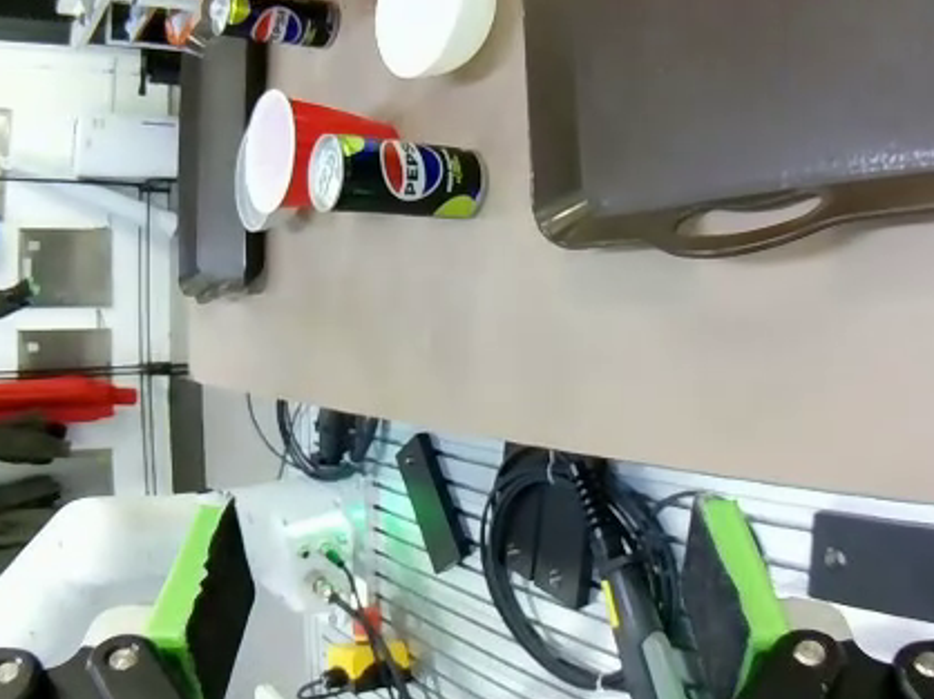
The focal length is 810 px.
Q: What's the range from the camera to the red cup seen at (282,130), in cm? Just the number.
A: 60.8
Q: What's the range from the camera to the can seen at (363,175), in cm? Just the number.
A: 51.0
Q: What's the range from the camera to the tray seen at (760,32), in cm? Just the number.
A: 37.2
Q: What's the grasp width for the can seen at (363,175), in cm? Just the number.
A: 4.8
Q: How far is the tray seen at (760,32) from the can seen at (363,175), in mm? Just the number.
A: 258
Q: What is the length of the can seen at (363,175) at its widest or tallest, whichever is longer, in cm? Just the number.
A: 12.3
